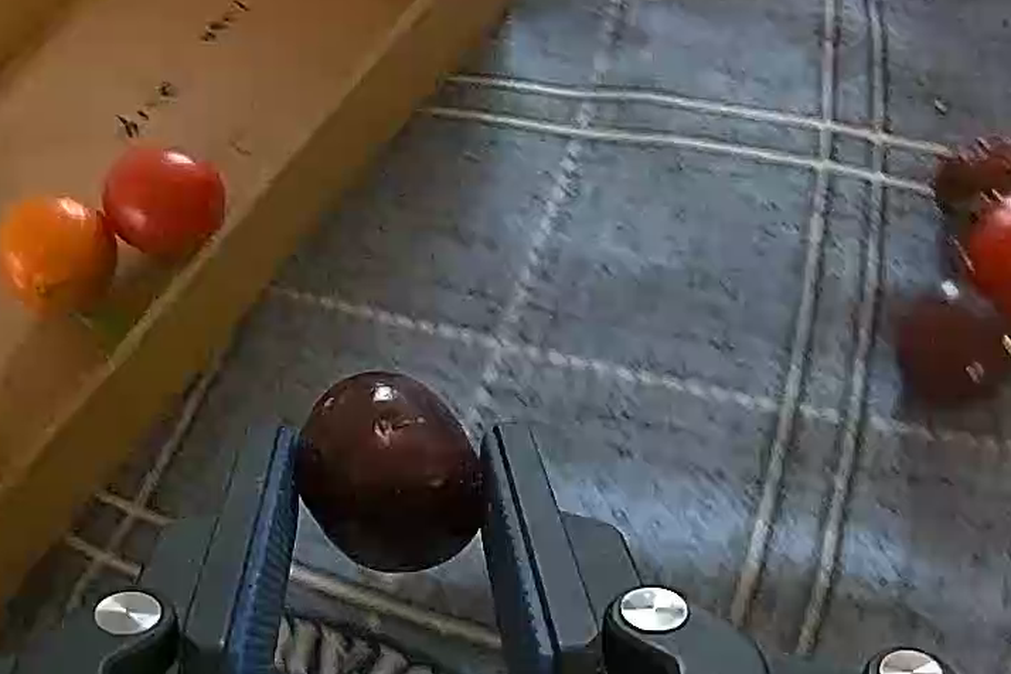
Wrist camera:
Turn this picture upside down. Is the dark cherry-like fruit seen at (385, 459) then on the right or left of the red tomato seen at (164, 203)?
left

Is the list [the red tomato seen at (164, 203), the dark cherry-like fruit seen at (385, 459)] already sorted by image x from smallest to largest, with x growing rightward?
yes

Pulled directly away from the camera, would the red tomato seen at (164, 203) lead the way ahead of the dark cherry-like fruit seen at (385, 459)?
yes

